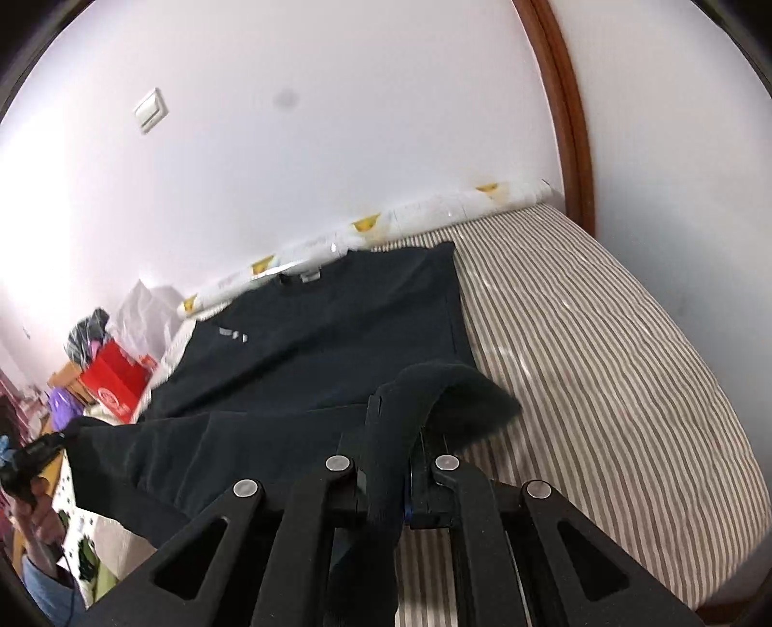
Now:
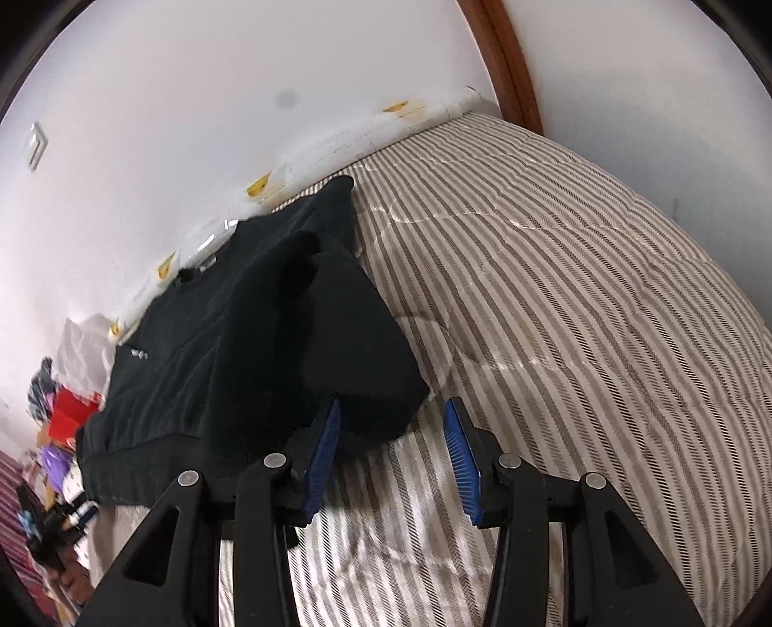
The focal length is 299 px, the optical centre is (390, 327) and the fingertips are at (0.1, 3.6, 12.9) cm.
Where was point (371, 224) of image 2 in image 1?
[468, 282]
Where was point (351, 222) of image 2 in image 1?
[455, 278]
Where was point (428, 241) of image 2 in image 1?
[510, 306]
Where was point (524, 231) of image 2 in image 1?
[571, 309]
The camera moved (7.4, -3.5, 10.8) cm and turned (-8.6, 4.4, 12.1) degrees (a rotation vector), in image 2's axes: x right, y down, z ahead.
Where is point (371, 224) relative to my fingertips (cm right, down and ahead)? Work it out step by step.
Same point in image 1: (468, 282)
Lens distortion: too large to triangulate
Estimated depth ≈ 27.8 cm
Right of the camera ≈ -1.9 cm
Down from the camera ≈ -10.1 cm
Offset = (right, down, depth) - fingertips = (-1.9, -10.1, 27.8) - (0.1, 3.6, 12.9) = (-2.0, -13.7, 14.9) cm
Is that point where the fingertips would close? no
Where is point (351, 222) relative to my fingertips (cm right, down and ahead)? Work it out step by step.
Same point in image 1: (455, 278)
Lens distortion: too large to triangulate
Estimated depth ≈ 27.3 cm
Right of the camera ≈ -3.8 cm
Down from the camera ≈ -10.2 cm
Offset = (right, down, depth) - fingertips = (-3.8, -10.2, 27.3) - (0.1, 3.6, 12.9) = (-3.9, -13.8, 14.4) cm
Is that point where the fingertips would close? no
